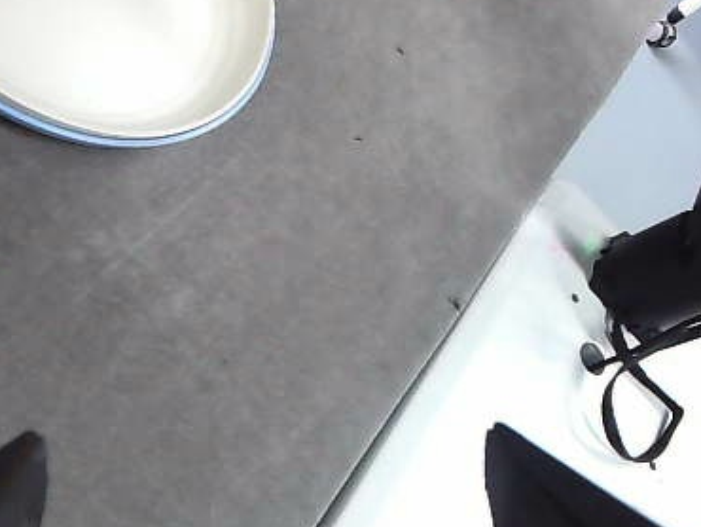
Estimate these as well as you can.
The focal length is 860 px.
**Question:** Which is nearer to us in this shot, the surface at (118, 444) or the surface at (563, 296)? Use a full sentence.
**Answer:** Measured from the camera, the closer of the surface at (118, 444) and the surface at (563, 296) is the surface at (118, 444).

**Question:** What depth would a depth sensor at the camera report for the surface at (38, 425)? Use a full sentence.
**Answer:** Looking through the camera, the surface at (38, 425) is about 32.6 cm away.

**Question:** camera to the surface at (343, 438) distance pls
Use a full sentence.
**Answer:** The photo places the surface at (343, 438) at a depth of 40.9 cm.

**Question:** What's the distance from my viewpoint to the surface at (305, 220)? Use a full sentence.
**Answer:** From the viewpoint of this photo, the surface at (305, 220) is 44.2 cm away.

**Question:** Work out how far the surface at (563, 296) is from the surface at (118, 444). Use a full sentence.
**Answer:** Going straight from the surface at (563, 296) to the surface at (118, 444) covers 30.0 cm.

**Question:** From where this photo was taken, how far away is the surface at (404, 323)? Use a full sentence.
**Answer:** The photo places the surface at (404, 323) at a depth of 45.6 cm.

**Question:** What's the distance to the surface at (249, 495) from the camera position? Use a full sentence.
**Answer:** Seen from the camera, the surface at (249, 495) lies at a depth of 37.0 cm.

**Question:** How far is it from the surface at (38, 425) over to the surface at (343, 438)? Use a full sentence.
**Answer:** The vector from the surface at (38, 425) to the surface at (343, 438) has a length of 14.5 cm.

